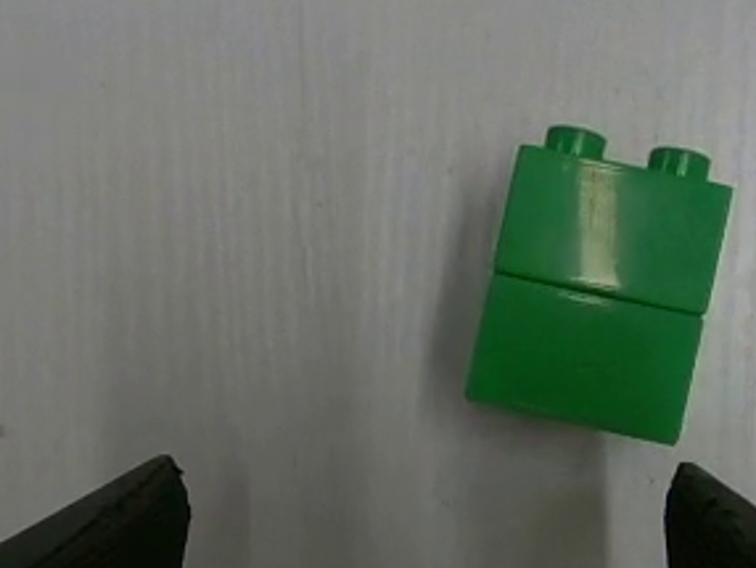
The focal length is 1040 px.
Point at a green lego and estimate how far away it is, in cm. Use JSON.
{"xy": [606, 257], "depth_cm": 14.9}
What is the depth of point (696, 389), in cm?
17.9
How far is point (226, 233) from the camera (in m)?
0.185
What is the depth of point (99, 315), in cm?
18.8
